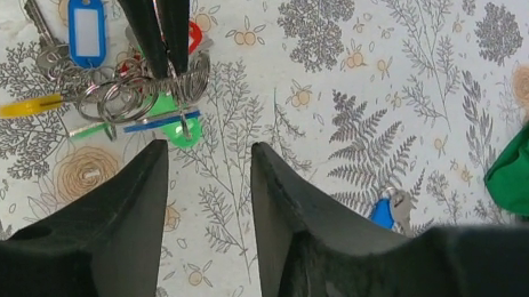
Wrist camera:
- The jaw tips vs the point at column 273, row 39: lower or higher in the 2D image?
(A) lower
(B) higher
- (A)
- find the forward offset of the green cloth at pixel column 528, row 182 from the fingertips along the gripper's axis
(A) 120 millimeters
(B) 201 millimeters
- (A)
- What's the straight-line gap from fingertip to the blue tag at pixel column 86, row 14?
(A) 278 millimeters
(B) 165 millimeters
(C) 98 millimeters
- (B)
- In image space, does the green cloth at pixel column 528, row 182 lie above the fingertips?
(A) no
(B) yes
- (A)
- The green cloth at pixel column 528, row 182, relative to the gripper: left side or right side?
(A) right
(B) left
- (A)
